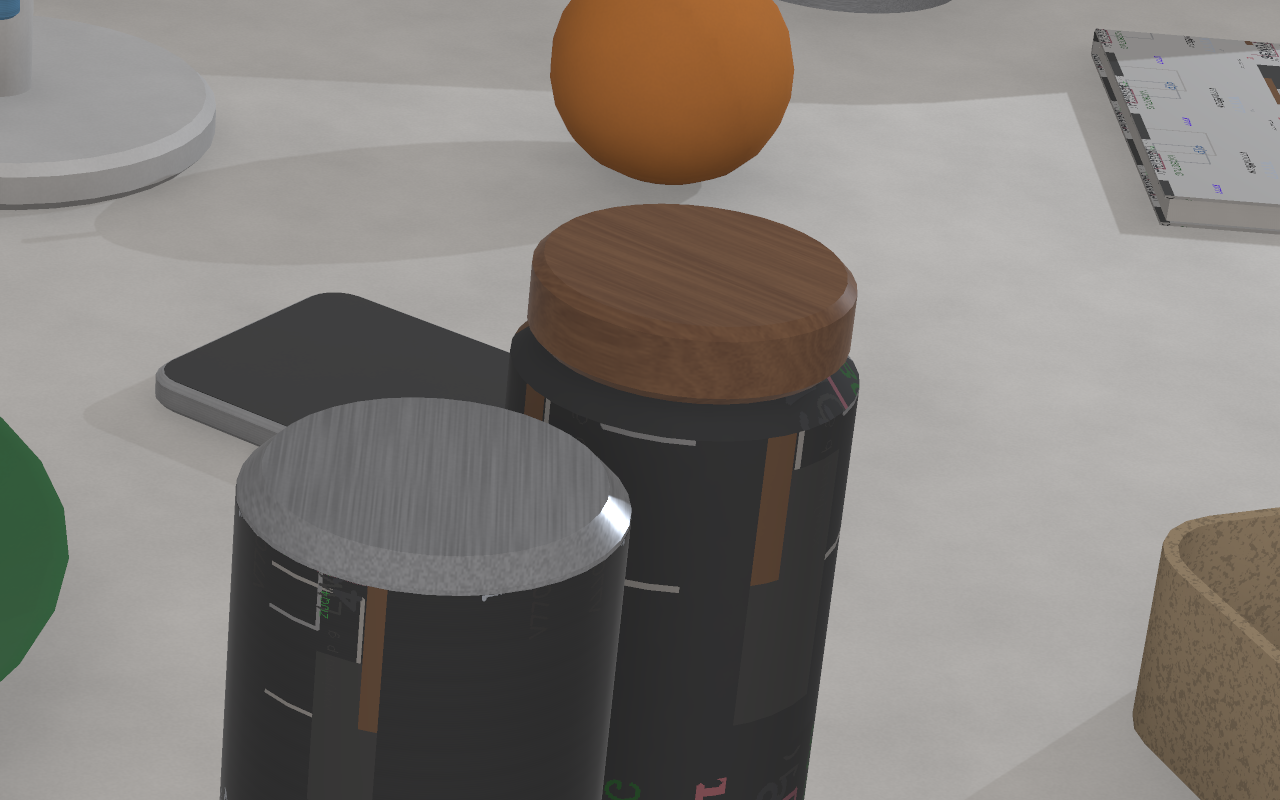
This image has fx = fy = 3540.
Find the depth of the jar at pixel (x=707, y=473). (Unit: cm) 62.3
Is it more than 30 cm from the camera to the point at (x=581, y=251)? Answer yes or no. yes
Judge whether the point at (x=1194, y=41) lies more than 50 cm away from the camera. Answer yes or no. yes
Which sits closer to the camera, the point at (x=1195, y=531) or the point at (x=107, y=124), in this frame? point at (x=1195, y=531)
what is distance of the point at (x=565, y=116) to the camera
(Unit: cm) 102.9
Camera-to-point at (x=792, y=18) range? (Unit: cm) 118.9
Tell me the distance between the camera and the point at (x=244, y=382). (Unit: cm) 87.6
